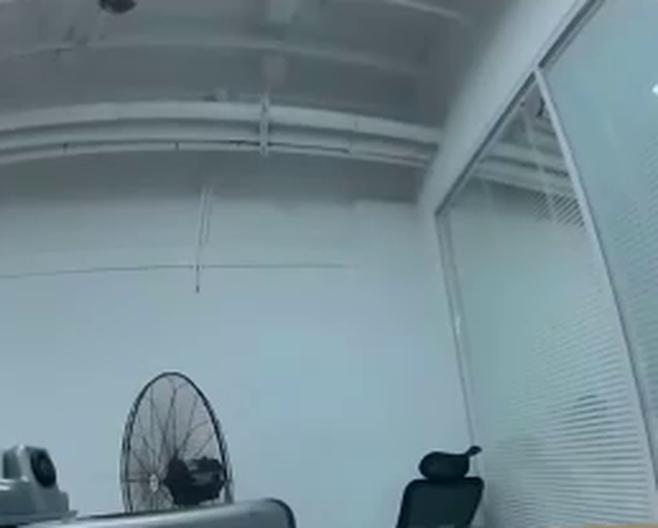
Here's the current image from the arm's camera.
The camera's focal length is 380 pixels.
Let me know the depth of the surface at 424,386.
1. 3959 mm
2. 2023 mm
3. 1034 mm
2

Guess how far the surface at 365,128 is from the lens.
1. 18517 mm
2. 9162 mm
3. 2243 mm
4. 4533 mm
3

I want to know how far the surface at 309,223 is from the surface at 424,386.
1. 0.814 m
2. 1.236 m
2

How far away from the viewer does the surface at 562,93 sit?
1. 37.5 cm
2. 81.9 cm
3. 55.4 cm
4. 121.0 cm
4

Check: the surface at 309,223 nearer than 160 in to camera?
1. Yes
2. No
1

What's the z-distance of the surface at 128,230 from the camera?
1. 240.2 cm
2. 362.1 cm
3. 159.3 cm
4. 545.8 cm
1

